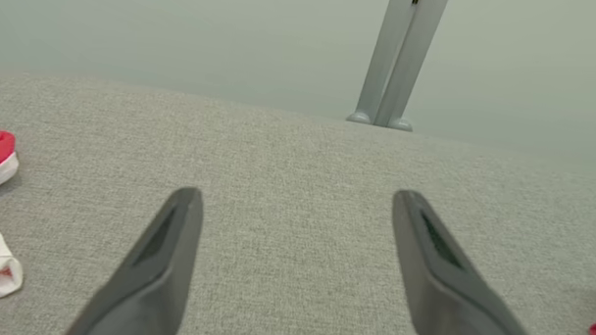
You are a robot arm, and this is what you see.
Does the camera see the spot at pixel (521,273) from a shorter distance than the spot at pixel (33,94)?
yep

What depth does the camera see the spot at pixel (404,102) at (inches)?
Depth: 29.7 inches.

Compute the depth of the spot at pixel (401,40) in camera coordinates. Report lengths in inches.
Somewhere near 27.6 inches.

